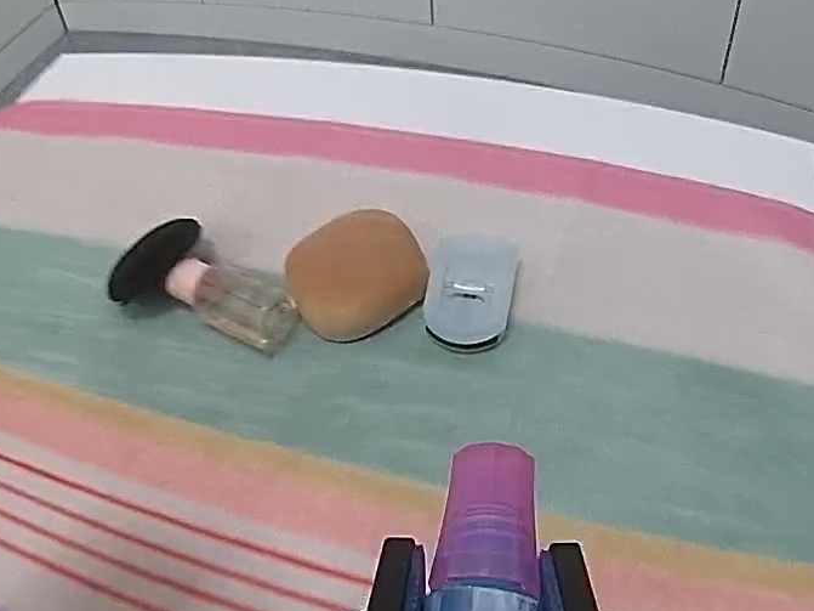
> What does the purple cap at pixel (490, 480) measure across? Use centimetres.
1.4cm.
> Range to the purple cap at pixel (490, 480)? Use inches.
4.8in.
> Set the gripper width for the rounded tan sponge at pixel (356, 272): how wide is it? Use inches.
2.4in.
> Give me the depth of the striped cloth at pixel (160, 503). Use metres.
0.281m.
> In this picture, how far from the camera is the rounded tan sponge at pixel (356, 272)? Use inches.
12.7in.
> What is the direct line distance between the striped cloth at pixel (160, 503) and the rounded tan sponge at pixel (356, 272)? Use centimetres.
12.9cm.
